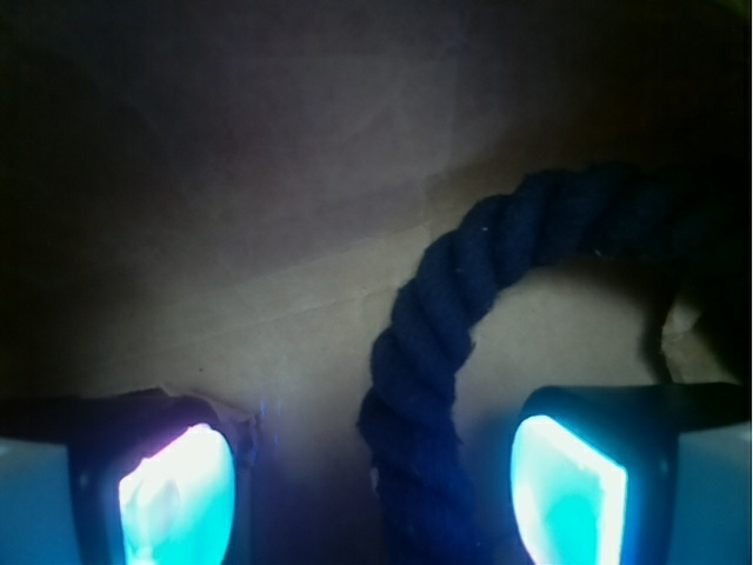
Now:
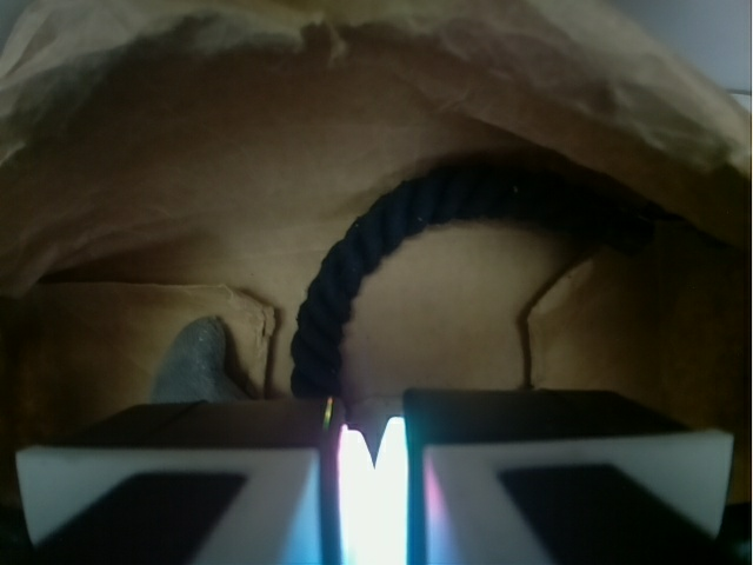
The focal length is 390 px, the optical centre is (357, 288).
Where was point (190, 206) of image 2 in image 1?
[77, 261]
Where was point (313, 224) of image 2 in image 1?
[296, 266]
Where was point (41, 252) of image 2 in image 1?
out of view
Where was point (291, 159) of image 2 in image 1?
[243, 142]
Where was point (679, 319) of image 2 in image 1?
out of view
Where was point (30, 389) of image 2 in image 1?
out of view
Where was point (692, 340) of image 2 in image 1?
out of view
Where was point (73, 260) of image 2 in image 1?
out of view
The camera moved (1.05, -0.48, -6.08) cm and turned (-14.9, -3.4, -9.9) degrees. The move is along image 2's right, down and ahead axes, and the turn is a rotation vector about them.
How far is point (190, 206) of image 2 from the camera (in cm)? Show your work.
Same point in image 1: (77, 261)
Lens distortion: too large to triangulate
Depth by eye ≈ 13.1 cm
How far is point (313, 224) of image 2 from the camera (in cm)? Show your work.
Same point in image 1: (296, 266)
Lens distortion: small
Without the rotation = (296, 266) rotated by (14.9, 3.4, 9.9) degrees = (331, 152)
Shift in y = 152 − 224 = -72 px
Pixels from centre = 152 − 288 = -136 px
Depth = (focal length × move down − pixels from centre × move ahead) / shift = (390 × (-0.48) − (-136) × (-6.08)) / (-72) = (-187.2 − 826.88) / (-72) = -1014.08 / (-72) = 14.1 cm
